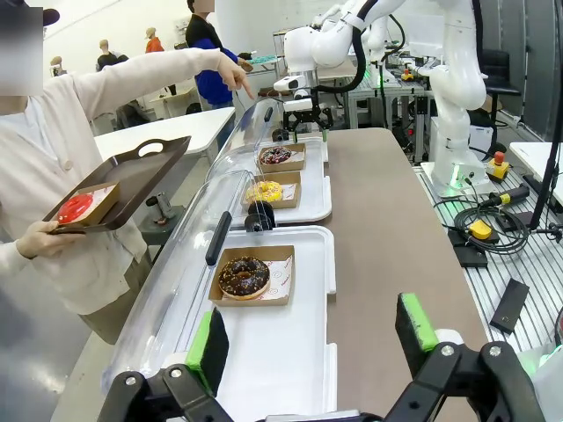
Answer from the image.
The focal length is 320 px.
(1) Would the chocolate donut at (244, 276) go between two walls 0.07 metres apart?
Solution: No.
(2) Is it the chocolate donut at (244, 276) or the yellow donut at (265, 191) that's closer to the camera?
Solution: The chocolate donut.
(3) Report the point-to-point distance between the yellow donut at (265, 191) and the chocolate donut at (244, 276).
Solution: Approx. 0.28 metres.
